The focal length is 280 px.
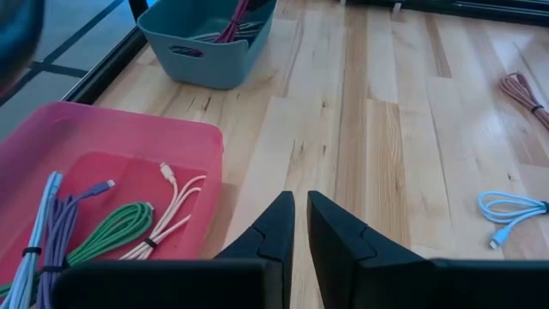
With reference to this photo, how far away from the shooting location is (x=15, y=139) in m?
0.254

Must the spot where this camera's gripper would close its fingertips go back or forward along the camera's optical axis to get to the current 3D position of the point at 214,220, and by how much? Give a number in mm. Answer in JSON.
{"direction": "forward", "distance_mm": 163}

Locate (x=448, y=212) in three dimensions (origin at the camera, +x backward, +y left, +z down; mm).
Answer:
(-286, -178, 57)

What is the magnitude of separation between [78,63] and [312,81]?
2.000m

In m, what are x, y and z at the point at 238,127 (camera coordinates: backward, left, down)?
(-0.347, 0.047, -0.037)

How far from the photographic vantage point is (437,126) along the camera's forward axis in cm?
36.0

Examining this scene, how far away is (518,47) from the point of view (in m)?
0.482

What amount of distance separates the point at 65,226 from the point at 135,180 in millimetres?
72

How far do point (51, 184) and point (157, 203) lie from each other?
0.320 feet

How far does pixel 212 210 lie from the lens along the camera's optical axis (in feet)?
0.888

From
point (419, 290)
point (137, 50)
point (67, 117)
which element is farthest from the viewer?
point (137, 50)

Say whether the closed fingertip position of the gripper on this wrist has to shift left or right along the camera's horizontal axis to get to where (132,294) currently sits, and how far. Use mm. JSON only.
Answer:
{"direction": "left", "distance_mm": 29}

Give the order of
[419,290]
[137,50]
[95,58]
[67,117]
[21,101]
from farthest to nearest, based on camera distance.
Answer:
[95,58], [21,101], [137,50], [67,117], [419,290]

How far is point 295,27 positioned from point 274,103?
206 millimetres

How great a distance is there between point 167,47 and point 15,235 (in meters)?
0.248

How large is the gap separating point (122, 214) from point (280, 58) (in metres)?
0.313

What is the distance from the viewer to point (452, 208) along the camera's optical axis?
0.948ft

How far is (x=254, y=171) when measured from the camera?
30.9cm

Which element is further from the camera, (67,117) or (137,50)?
(137,50)

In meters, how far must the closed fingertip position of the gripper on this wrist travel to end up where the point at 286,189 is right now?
0.188

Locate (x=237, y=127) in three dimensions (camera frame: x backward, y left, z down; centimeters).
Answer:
(-34.7, 4.9, -3.7)

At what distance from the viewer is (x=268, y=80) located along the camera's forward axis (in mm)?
406

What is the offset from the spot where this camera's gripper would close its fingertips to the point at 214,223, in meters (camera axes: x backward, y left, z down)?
(-0.161, 0.071, 0.046)

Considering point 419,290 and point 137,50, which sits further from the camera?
point 137,50

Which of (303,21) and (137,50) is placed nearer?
(137,50)

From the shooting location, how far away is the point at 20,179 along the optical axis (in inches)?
10.63

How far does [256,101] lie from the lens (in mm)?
377
